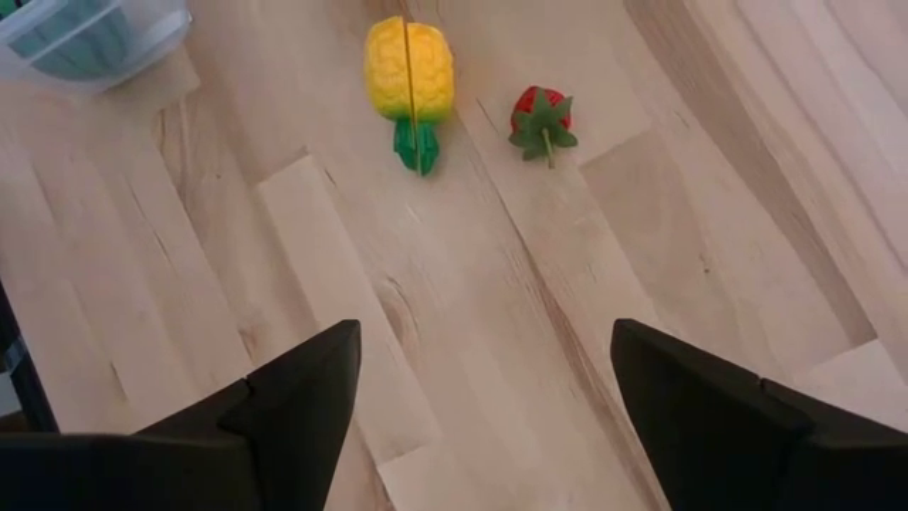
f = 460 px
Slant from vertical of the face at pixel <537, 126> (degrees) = 49
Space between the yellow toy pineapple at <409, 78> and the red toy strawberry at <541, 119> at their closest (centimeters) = 3.2
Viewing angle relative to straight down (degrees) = 9
